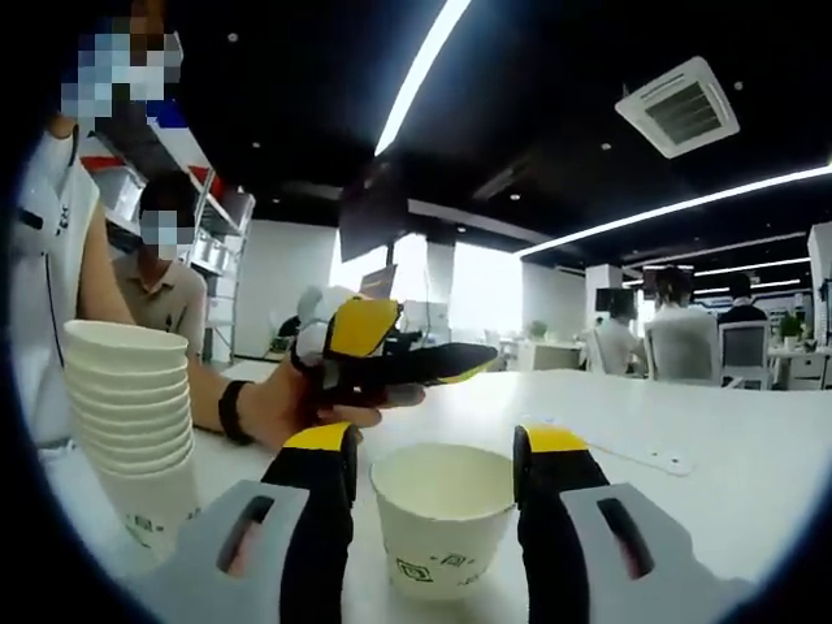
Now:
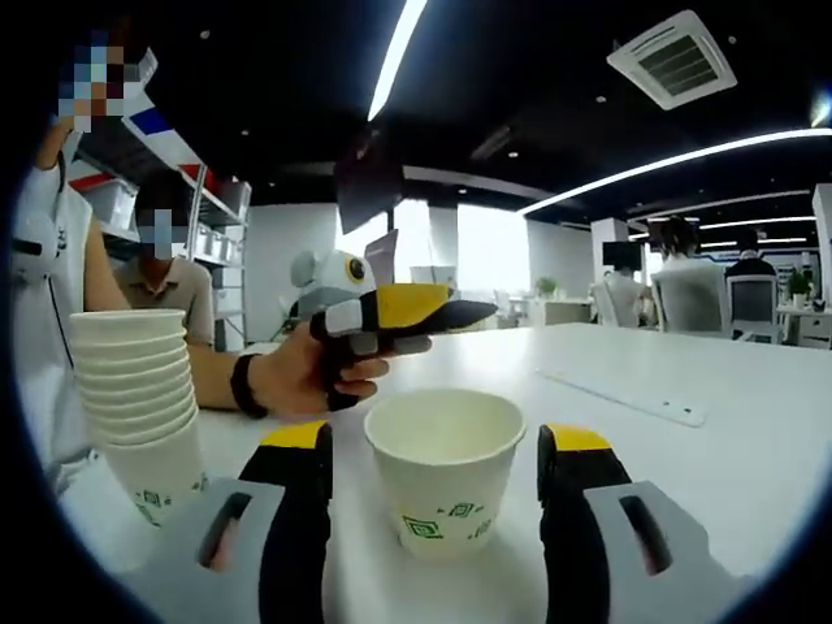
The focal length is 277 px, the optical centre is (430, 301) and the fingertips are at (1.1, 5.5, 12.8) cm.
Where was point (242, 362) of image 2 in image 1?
[233, 387]
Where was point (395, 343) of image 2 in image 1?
[387, 391]
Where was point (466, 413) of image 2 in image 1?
[464, 472]
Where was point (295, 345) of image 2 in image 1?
[284, 377]
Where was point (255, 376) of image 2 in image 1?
[244, 403]
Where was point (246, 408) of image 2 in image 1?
[231, 434]
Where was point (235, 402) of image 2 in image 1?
[222, 426]
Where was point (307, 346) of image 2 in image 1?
[293, 379]
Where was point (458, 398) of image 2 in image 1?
[457, 458]
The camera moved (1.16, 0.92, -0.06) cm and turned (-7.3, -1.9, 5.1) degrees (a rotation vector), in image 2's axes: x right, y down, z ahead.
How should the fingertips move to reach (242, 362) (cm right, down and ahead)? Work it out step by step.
Same point in image 1: (233, 387)
Lens distortion: too large to triangulate
Depth by eye ~ 23.9 cm
Right of the camera ~ -20.1 cm
Down from the camera ~ 6.4 cm
From the fingertips = (right, down, depth) - fingertips = (-20.1, 6.4, 23.9) - (1.1, 5.5, 12.8) = (-21.2, 0.9, 11.1) cm
Between the fingers? no
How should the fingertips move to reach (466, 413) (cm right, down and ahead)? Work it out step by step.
Same point in image 1: (464, 472)
Lens distortion: too large to triangulate
Depth by eye ~ 13.1 cm
Right of the camera ~ 1.8 cm
Down from the camera ~ 5.7 cm
From the fingertips = (right, down, depth) - fingertips = (1.8, 5.7, 13.1) - (1.1, 5.5, 12.8) = (0.7, 0.2, 0.3) cm
Between the fingers? yes
